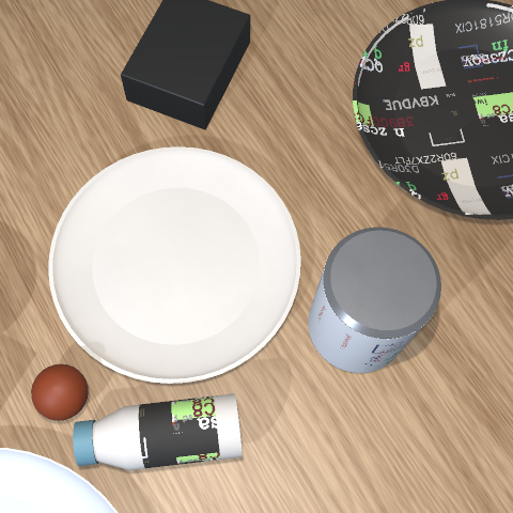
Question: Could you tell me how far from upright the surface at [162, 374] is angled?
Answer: Around 61°

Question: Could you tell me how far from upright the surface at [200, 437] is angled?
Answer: Around 68°

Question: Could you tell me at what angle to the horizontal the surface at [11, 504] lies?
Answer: Around 0°

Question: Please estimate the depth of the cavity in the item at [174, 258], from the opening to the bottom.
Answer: Around 1 centimeter

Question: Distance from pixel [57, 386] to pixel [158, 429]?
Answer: Around 8 centimeters

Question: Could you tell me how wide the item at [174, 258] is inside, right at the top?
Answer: Around 19 centimeters

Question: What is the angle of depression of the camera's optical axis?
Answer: Around 69°

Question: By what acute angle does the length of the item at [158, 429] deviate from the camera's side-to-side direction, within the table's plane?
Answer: Around 7°

